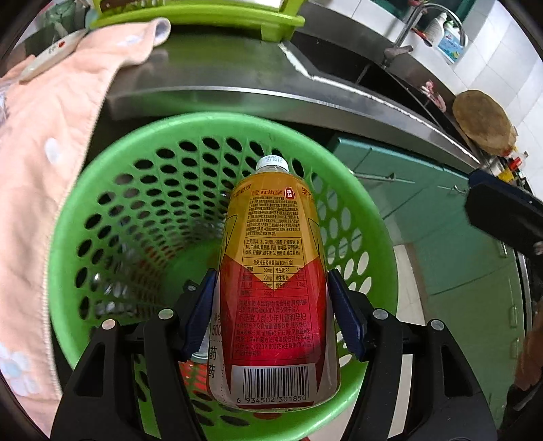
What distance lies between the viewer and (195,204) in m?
0.256

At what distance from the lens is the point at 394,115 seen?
0.253 metres

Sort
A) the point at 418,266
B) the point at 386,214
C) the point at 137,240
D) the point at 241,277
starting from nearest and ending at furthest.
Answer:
the point at 241,277 < the point at 137,240 < the point at 386,214 < the point at 418,266

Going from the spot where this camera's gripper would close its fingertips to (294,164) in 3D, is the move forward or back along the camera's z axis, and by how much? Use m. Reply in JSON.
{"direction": "forward", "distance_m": 0.079}

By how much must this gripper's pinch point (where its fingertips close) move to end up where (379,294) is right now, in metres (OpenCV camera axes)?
(0.089, 0.028, 0.020)

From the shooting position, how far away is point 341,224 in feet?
0.656

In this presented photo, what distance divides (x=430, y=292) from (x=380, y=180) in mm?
1112

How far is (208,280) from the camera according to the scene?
0.331 ft

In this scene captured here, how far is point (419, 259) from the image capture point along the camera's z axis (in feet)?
3.482

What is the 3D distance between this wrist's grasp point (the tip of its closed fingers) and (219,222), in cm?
19.9

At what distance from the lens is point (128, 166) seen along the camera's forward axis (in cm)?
14.5

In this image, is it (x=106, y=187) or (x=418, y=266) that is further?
(x=418, y=266)

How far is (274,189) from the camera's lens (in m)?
0.127

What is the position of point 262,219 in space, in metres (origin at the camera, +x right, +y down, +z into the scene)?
(-0.006, 0.000, 0.115)

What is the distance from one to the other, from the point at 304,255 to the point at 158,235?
0.704 feet

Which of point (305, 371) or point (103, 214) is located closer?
point (305, 371)

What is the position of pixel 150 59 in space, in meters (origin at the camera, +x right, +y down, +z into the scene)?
(-0.148, -0.193, 0.163)

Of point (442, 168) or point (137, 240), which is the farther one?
point (442, 168)

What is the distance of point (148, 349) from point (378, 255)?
0.176m

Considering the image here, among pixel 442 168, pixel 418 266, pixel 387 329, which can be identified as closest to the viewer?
pixel 387 329

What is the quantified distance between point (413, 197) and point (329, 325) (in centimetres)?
51.8

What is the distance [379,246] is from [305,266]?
0.101 m

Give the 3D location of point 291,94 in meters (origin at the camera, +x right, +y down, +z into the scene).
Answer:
(0.018, -0.125, 0.182)

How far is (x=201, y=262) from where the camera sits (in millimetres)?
334

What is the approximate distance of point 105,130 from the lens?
0.483ft

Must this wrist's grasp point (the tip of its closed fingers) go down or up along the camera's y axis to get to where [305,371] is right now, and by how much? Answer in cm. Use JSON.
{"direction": "down", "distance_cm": 3.1}

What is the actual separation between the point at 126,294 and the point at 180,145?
0.535 ft
